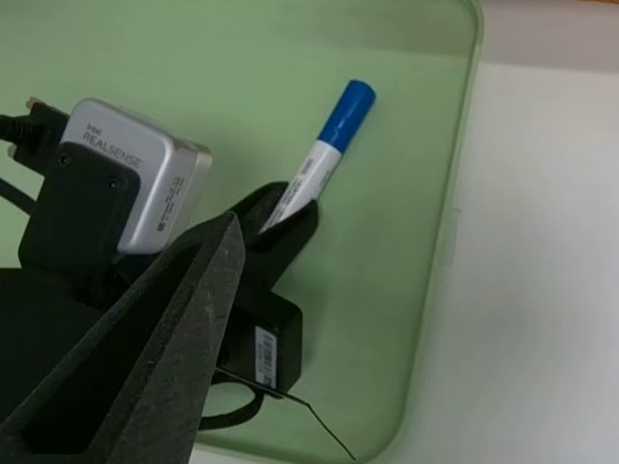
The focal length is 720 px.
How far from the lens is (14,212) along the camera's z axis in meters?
0.448

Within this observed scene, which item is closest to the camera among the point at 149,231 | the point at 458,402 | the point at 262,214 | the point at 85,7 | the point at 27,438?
the point at 27,438

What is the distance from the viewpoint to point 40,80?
475 millimetres

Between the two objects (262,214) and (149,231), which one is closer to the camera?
(149,231)

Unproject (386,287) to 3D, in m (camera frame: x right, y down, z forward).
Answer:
(0.039, 0.028, 0.359)

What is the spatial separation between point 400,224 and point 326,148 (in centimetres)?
5.4

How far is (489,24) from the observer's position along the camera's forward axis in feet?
1.291

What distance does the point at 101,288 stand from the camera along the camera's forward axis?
253 millimetres

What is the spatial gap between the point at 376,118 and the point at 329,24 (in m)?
0.069

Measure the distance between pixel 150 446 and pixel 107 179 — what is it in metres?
0.171

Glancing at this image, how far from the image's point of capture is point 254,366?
0.301 metres

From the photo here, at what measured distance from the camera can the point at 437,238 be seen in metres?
0.358

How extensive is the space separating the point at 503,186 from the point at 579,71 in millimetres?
77

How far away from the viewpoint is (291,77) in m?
0.419

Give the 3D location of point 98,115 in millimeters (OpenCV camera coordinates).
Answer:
(-66, -37, 252)

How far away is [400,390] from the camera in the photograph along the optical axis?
1.117 ft

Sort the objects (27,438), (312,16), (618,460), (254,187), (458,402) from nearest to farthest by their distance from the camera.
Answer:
(27,438), (618,460), (458,402), (254,187), (312,16)

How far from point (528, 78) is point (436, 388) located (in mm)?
172

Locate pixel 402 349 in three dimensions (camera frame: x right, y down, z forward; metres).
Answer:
(0.046, 0.057, 0.347)

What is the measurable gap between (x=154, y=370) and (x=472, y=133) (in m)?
0.313

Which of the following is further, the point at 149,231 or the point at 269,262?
the point at 269,262

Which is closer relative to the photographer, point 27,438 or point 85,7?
point 27,438

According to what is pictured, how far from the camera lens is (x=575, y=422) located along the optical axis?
1.016ft
